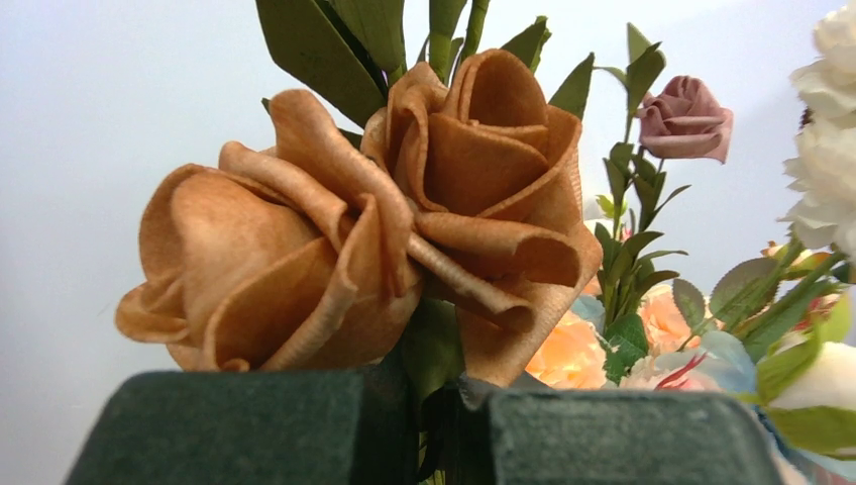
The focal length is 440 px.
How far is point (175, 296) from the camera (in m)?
0.06
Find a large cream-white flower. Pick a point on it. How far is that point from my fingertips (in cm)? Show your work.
Where the fingertips would meet: pixel (435, 299), depth ≈ 14.9 cm
Large cream-white flower: pixel (822, 216), depth ≈ 15.4 cm
Forward = object depth − fingertip depth = 15.4 − 14.9 = 0.5 cm
Right of the fingertips ≈ 13.9 cm
Down from the fingertips ≈ -2.9 cm
Distance = √(forward² + right² + down²) = √(0.5² + 13.9² + (-2.9)²) = 14.2 cm
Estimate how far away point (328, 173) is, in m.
0.07
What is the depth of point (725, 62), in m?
0.47
